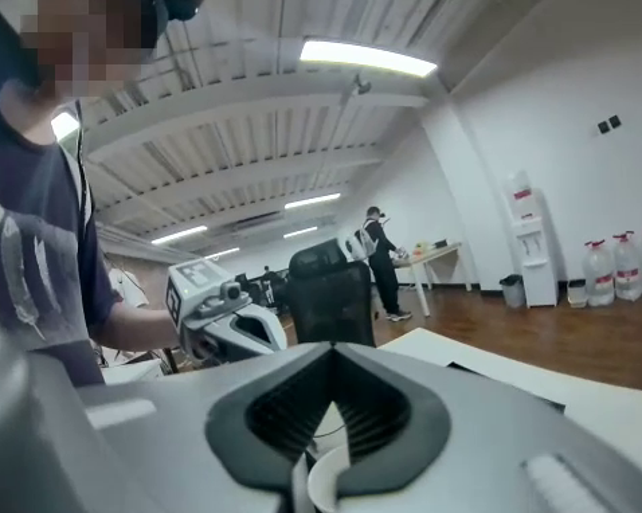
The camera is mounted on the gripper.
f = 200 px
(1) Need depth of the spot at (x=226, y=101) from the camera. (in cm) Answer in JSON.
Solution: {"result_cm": 150}
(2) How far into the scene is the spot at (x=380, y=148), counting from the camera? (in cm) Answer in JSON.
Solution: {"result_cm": 356}
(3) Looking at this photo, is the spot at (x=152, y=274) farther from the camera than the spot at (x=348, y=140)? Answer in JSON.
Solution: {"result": true}
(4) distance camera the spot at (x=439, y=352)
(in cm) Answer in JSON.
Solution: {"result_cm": 42}
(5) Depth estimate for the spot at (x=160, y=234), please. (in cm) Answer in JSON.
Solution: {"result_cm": 404}
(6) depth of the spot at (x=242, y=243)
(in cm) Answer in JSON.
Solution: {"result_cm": 508}
